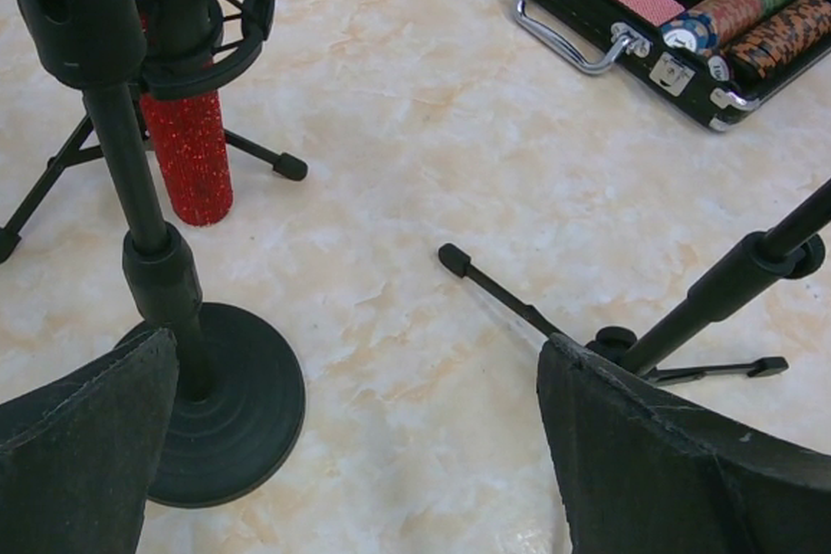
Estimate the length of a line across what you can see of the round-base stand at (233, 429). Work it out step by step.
Actual size ~ 10.0 cm
Opposite edges: (212, 505), (265, 321)
Size in pixels = sqrt((265 - 212)**2 + (505 - 321)**2) = 191 px
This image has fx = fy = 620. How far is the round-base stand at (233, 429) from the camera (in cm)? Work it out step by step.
Depth = focal length * actual size / size in pixels = 620 * 10.0 / 191 = 32.5 cm
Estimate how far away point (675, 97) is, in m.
0.489
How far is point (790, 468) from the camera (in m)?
0.071
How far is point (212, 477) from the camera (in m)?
0.304
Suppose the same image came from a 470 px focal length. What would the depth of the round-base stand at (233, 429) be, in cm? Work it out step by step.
Depth = focal length * actual size / size in pixels = 470 * 10.0 / 191 = 24.6 cm
